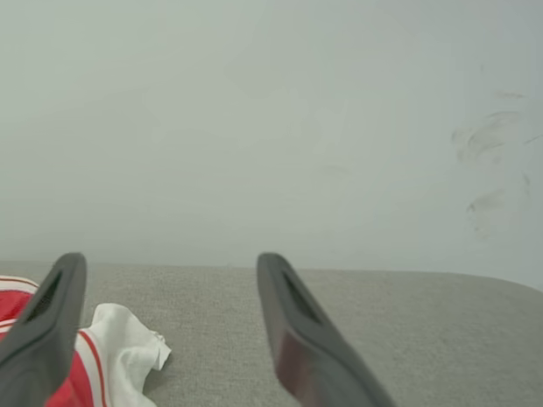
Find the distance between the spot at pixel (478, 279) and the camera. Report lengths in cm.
Somewhere near 52.8 centimetres.
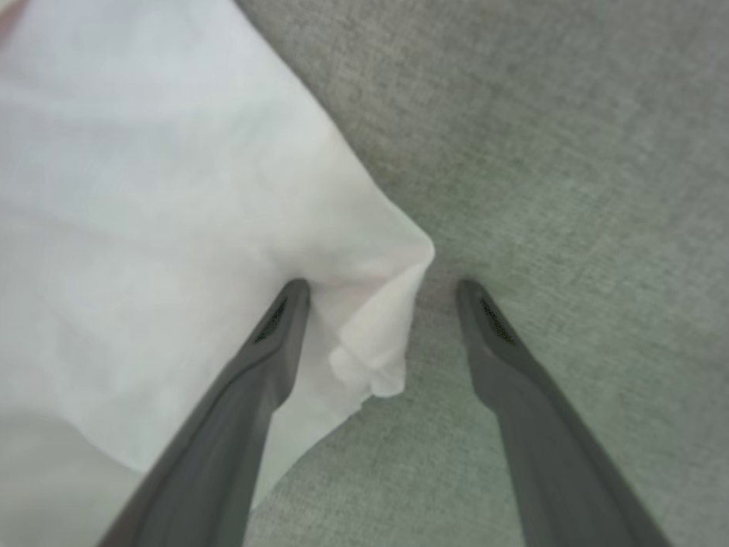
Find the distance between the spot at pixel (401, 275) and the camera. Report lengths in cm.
Somewhere near 8.8 centimetres.
